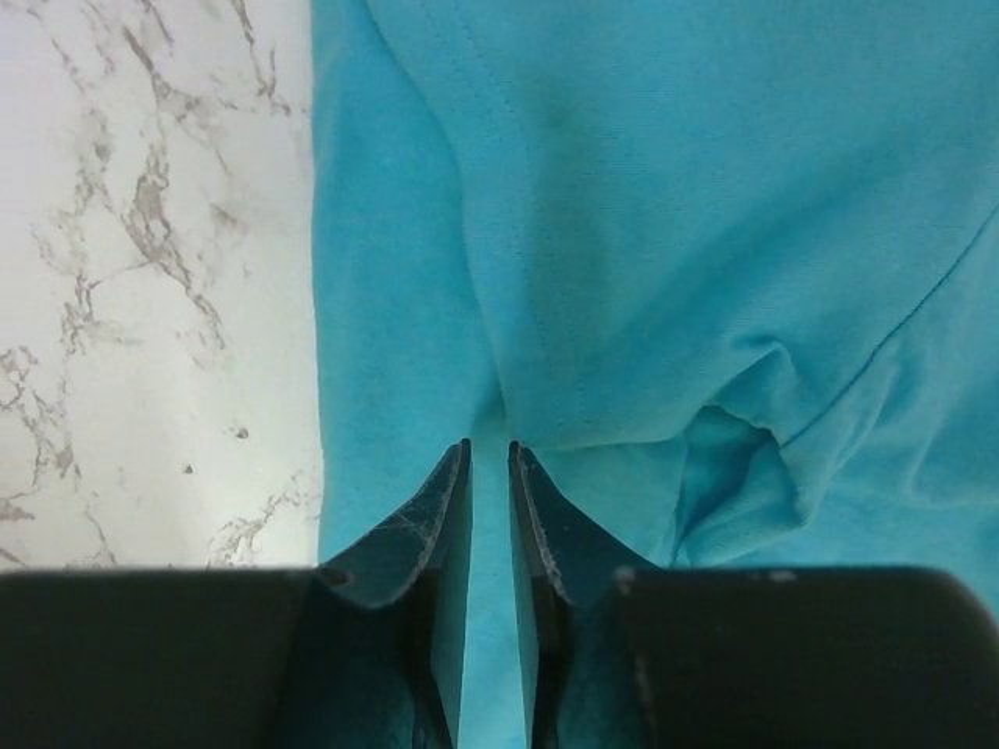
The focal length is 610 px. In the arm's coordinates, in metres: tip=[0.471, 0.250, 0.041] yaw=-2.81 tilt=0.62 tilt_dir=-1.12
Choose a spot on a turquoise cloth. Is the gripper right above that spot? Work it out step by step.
Turquoise cloth: at (667, 242)
Where the gripper would land: (495, 435)
Error right in the image ≈ 0.041 m
Error up in the image ≈ 0.051 m
Image right, in the arm's axes = (cos(yaw), sin(yaw)) = (cos(-2.81), sin(-2.81)) = (-0.946, -0.326)
Image up, in the arm's axes = (-sin(yaw), cos(yaw)) = (0.326, -0.946)
Move = error right · image right + error up · image up = 0.041 · (-0.946, -0.326) + 0.051 · (0.326, -0.946) = (-0.022, -0.062) m
Target = tip + move = (0.471, 0.250) + (-0.022, -0.062) = (0.449, 0.188) m
Length of the move = √((-0.022)² + (-0.062)²) = 0.066 m
Lined up (within 0.02 m)? 0.066 ≥ 0.02, so no
